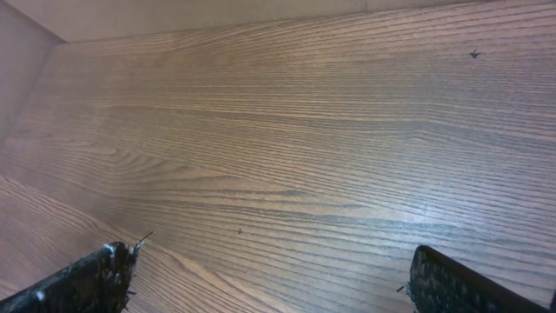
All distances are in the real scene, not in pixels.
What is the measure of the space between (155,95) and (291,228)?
36.5 cm

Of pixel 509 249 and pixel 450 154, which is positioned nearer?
pixel 509 249

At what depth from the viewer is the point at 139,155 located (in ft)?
1.573

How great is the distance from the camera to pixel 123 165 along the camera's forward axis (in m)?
0.489

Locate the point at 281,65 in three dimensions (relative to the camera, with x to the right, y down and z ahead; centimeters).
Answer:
(0.8, -13.0, 41.0)

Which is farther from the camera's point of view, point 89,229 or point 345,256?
point 89,229

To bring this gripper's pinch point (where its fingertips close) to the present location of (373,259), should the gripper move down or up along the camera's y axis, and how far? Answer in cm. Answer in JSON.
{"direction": "down", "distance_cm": 6.8}

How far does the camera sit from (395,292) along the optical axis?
260 millimetres

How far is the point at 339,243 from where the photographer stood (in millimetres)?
295

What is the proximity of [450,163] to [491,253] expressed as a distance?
0.086 meters

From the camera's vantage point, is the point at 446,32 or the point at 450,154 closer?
the point at 450,154

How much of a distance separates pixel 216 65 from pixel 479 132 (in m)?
0.379

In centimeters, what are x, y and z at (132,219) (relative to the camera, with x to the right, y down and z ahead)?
(-22.3, 10.0, 43.6)

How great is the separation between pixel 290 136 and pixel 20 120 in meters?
0.788

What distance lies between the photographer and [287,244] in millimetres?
318

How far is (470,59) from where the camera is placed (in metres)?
0.299

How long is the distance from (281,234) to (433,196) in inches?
6.49

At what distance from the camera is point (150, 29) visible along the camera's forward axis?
1.899 feet

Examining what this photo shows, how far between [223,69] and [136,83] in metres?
0.213

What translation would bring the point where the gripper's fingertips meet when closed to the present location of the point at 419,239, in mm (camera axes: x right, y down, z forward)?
(136, 45, 170)

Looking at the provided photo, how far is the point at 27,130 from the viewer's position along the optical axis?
0.698m

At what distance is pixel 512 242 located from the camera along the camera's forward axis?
236mm

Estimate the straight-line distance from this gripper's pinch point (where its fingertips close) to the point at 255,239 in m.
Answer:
0.252

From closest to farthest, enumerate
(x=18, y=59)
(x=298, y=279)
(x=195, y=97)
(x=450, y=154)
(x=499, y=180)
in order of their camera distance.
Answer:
(x=499, y=180) → (x=450, y=154) → (x=298, y=279) → (x=195, y=97) → (x=18, y=59)

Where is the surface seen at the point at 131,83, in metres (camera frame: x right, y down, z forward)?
(-0.290, -0.145, 0.564)

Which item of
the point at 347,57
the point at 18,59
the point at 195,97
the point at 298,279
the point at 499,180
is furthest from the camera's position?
the point at 18,59

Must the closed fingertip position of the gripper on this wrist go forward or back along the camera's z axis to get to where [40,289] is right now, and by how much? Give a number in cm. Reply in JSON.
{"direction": "back", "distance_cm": 3.3}
